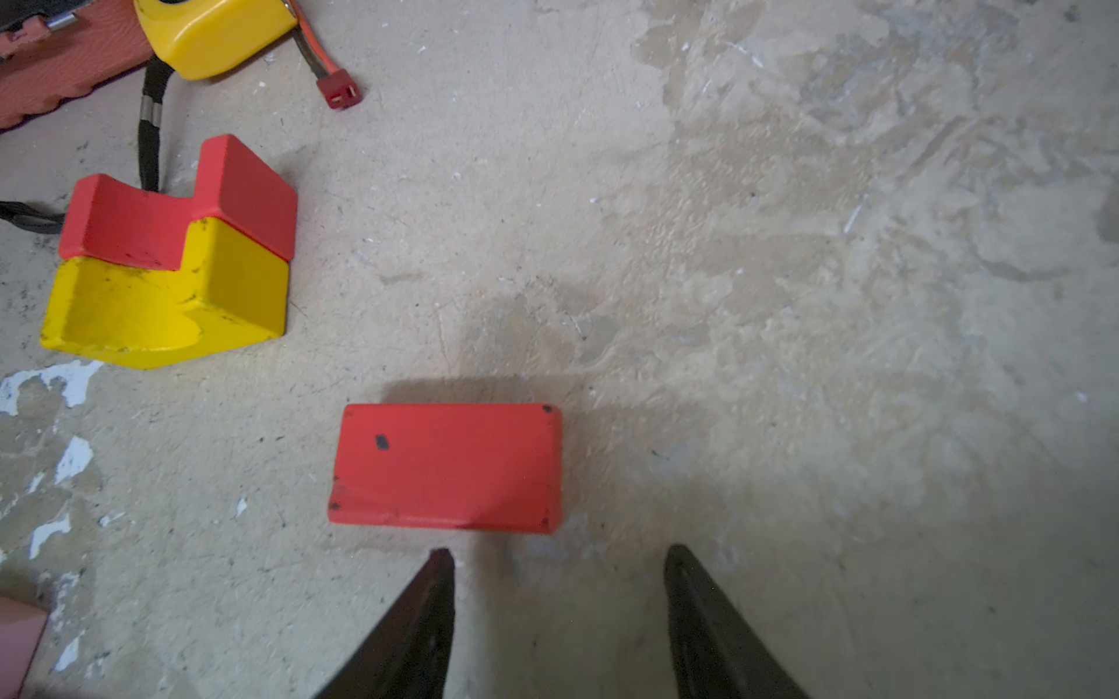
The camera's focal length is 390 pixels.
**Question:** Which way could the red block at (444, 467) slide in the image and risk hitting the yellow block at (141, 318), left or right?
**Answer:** left

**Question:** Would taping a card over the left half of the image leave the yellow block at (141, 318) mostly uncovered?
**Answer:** no

